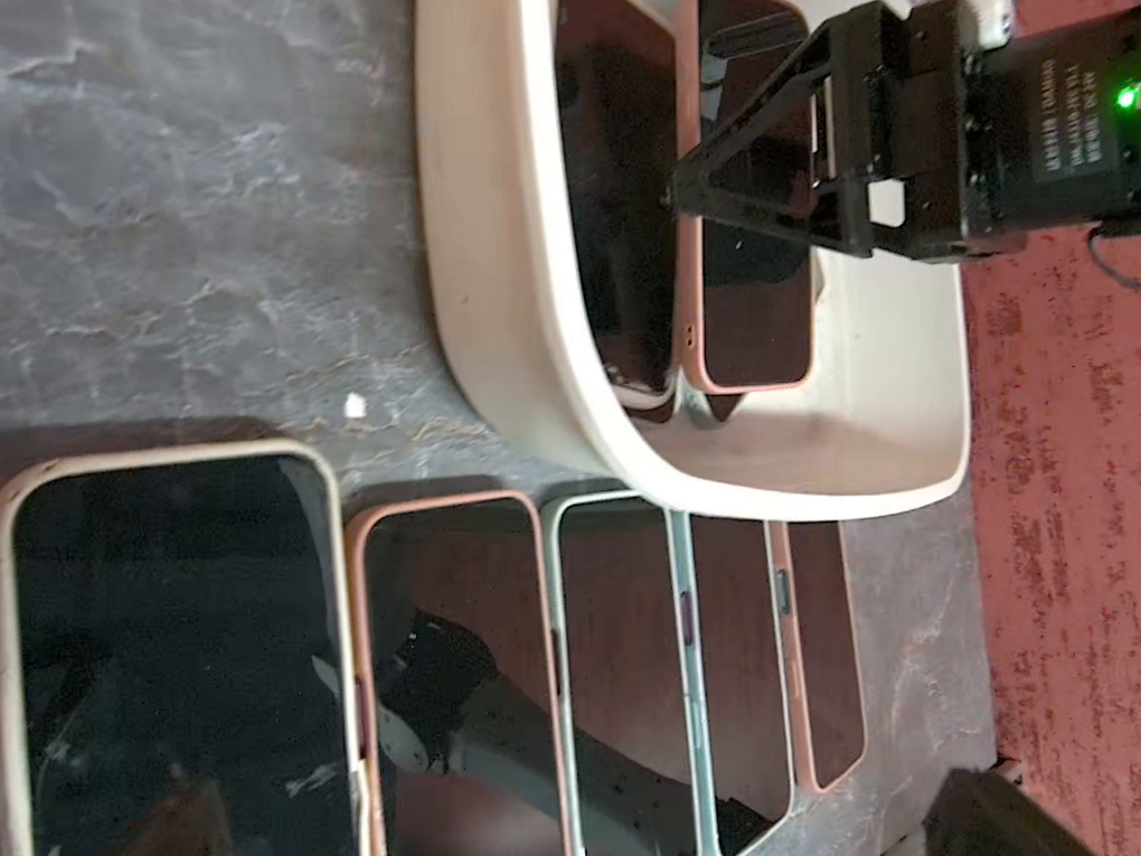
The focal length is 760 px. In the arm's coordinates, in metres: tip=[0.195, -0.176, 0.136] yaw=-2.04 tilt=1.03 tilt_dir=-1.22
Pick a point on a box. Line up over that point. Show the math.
Box: pixel (448, 129)
Spot straight below the gripper: (190, 700)
Offset right in the image ≈ 0.048 m
Offset up in the image ≈ 0.146 m
Image right, in the arm's axes = (cos(yaw), sin(yaw)) = (cos(-2.04), sin(-2.04)) = (-0.452, -0.892)
Image up, in the arm's axes = (-sin(yaw), cos(yaw)) = (0.892, -0.452)
Move = offset right · image right + offset up · image up = 0.048 · (-0.452, -0.892) + 0.146 · (0.892, -0.452) = (0.109, -0.109) m
New position = tip + move = (0.195, -0.176) + (0.109, -0.109) = (0.304, -0.285) m
Distance to move = √(0.109² + (-0.109)²) = 0.154 m
Already lined up (within 0.02 m)? 0.154 ≥ 0.02, so no
